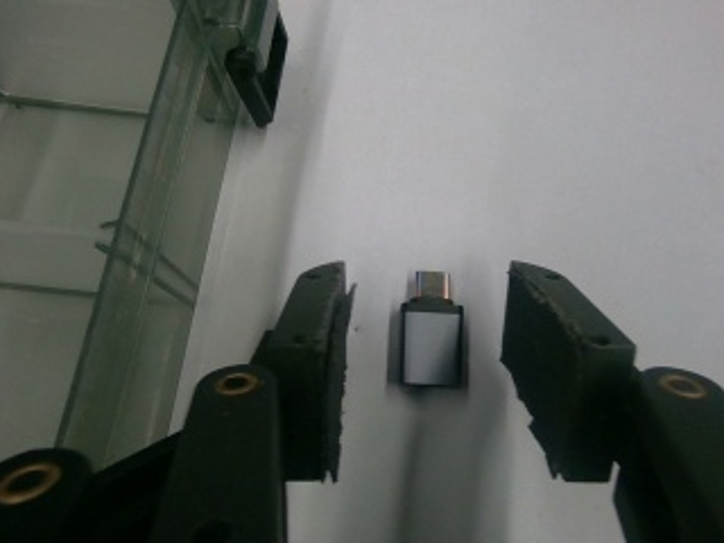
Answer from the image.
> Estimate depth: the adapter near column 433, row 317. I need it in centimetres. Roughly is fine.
11 cm
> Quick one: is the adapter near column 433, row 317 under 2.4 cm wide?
yes
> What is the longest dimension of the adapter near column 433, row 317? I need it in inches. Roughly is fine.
1 in
